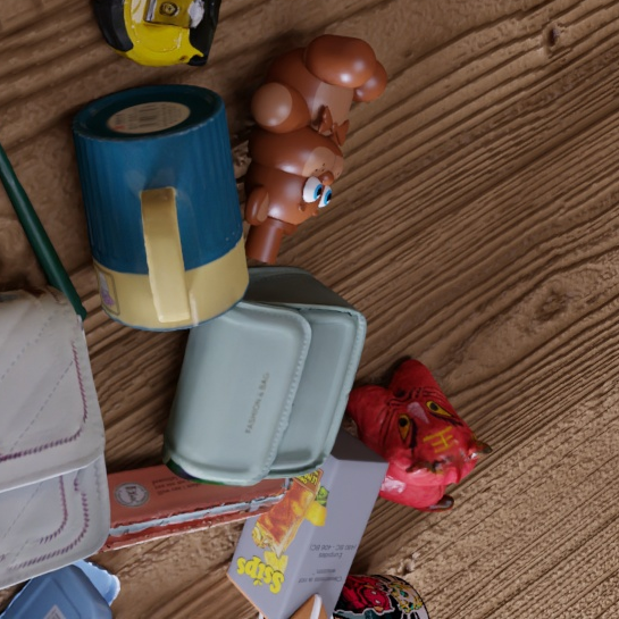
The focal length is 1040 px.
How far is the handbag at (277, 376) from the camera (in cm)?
63.6
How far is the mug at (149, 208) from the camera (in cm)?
53.0
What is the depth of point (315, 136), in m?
0.543
